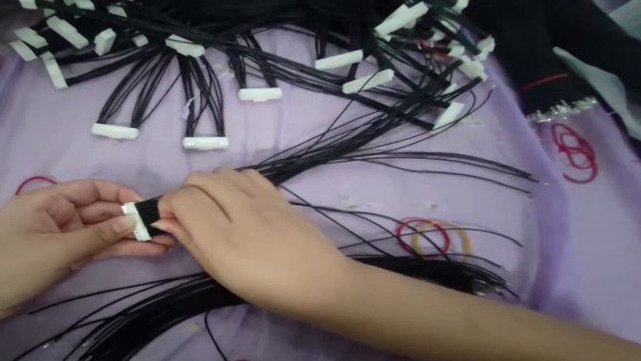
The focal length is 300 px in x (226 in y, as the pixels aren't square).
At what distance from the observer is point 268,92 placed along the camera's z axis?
0.243 meters

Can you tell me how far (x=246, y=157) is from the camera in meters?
0.219

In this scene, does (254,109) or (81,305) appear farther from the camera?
(254,109)

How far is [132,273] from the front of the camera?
0.157m

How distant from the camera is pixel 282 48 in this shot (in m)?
0.264

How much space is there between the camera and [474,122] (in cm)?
31.6

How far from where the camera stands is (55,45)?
0.181 m

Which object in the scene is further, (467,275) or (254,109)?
(467,275)

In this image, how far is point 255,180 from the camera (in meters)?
0.173

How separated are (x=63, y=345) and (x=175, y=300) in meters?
0.077

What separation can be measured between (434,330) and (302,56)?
0.853 ft

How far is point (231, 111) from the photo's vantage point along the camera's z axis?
0.747 feet

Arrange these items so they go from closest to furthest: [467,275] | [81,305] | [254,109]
[81,305] < [254,109] < [467,275]

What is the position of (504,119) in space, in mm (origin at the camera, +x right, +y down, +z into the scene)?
(129, -61, 323)

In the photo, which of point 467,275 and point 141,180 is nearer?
point 141,180

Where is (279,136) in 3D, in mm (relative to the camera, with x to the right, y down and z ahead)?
(-31, -45, 236)

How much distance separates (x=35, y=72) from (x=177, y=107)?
11.2 cm

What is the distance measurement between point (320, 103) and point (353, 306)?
0.640 feet

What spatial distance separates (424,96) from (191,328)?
11.22 inches

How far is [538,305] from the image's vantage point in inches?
10.89

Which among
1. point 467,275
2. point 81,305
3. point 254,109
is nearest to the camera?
point 81,305

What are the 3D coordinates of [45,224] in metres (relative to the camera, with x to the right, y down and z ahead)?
(-0.132, 0.028, 0.109)

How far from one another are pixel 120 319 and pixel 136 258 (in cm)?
5.1
